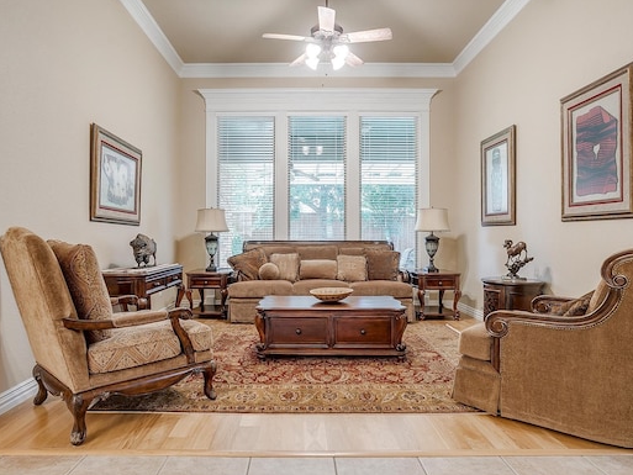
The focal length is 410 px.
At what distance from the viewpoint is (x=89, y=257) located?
86.7 inches

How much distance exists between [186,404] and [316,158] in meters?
4.16

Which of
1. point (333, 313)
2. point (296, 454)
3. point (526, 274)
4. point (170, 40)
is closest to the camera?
point (296, 454)

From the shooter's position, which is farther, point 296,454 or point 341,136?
point 341,136

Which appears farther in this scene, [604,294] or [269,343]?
[269,343]

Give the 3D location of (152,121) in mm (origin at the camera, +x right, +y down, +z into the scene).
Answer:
(-1960, -1389, 4911)

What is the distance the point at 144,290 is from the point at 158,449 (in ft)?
5.65

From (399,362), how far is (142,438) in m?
2.00

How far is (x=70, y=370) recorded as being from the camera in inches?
82.2

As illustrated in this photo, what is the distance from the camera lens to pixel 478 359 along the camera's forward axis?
2390mm

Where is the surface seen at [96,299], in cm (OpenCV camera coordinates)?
(-117, 33, 220)

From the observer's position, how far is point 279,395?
2670 millimetres

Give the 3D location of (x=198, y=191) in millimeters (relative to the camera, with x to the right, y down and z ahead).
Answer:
(-1726, -667, 5979)

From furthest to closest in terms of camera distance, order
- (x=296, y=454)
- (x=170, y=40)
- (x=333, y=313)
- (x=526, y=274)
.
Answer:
(x=170, y=40), (x=526, y=274), (x=333, y=313), (x=296, y=454)

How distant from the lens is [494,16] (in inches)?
176

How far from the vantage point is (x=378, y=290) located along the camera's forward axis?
4.77m

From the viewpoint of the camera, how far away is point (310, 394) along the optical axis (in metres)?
2.69

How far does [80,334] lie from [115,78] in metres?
2.84

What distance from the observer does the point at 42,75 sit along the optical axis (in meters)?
2.87

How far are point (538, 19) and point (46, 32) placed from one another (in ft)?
13.7

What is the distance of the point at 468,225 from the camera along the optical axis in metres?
5.51

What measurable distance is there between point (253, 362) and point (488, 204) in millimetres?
3345

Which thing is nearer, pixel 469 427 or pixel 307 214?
pixel 469 427
